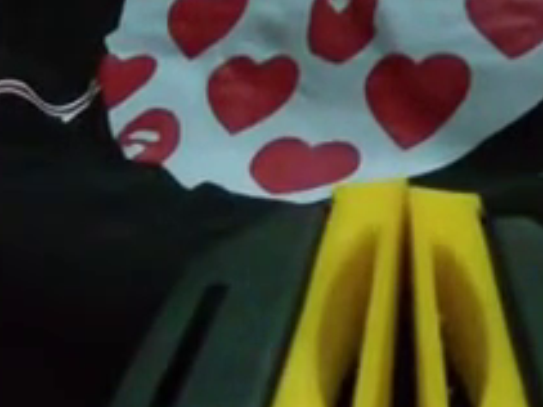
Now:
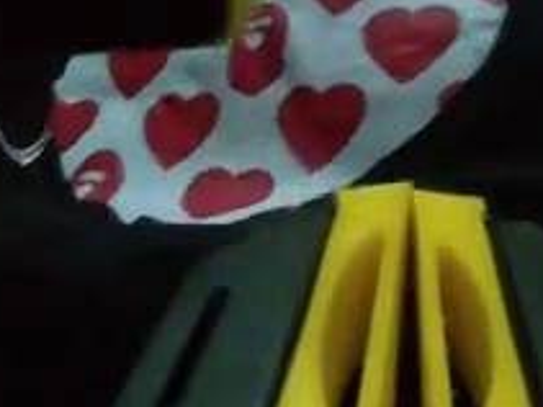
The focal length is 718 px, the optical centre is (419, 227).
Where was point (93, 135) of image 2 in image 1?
[147, 93]
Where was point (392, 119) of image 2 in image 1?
[499, 96]
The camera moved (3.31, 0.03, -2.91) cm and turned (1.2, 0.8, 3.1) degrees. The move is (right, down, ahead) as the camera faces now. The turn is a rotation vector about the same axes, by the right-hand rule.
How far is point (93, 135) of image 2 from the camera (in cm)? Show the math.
Match in image 1: (147, 93)
Lens distortion: too large to triangulate
Estimated depth: about 33.2 cm
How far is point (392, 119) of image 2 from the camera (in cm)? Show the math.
Match in image 1: (499, 96)
Lens distortion: small
Corrected for the turn = (499, 96) rotated by (-1.2, -0.8, -3.1) degrees = (482, 108)
Shift in x = 482 - 392 = 90 px
Pixels from centre = 482 - 419 = 63 px
Depth = (focal length * move right - pixels from centre * move ahead) / shift = (718 * 3.31 - 63 * (-2.91)) / 90 = (2376.58 - (-183.33)) / 90 = 2559.91 / 90 = 28.4 cm
